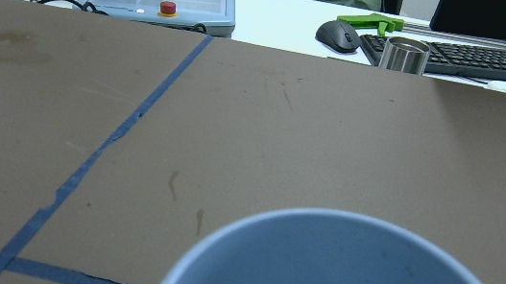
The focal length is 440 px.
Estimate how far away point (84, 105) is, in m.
0.383
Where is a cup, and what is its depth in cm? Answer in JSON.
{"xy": [404, 54], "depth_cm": 55.2}
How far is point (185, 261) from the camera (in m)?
0.162
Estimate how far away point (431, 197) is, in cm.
33.9
